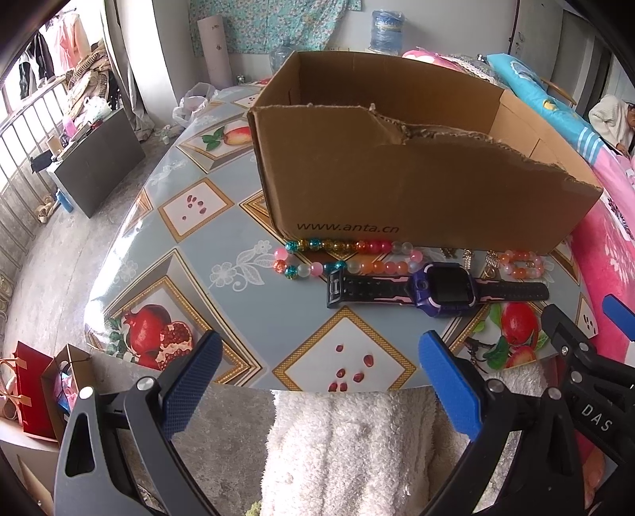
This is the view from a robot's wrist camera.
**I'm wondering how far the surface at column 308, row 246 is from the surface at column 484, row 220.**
around 146 millimeters

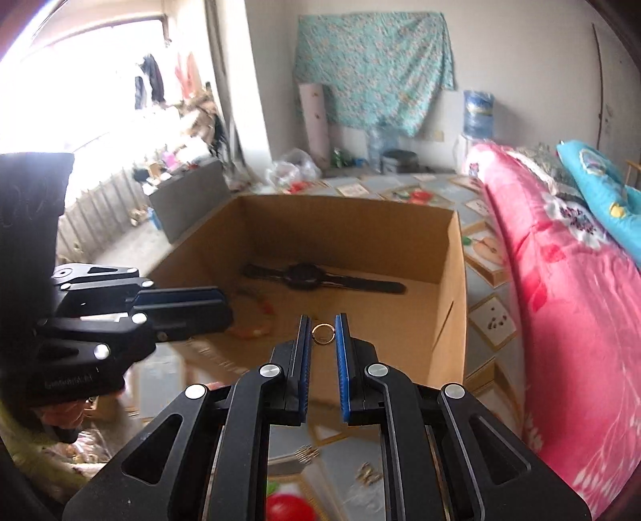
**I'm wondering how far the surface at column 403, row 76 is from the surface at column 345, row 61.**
around 497 millimeters

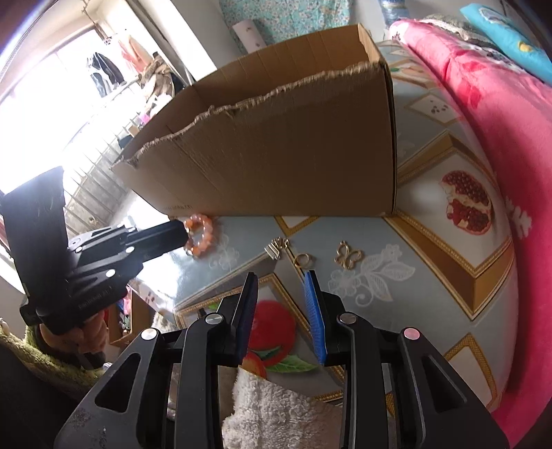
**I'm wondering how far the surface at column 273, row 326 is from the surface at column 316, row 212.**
around 98 millimeters

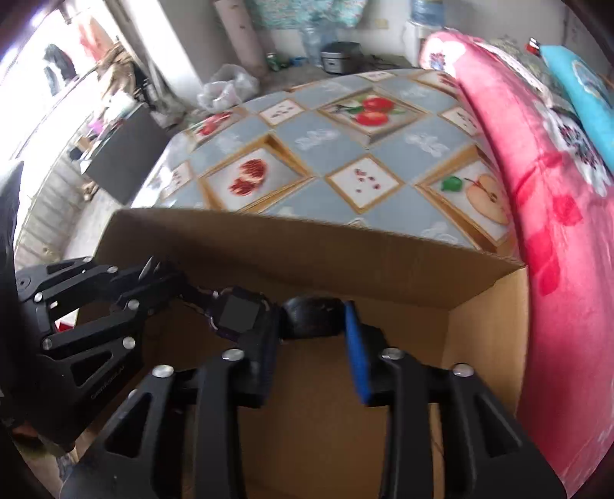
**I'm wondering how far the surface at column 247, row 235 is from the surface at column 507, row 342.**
around 156 millimeters

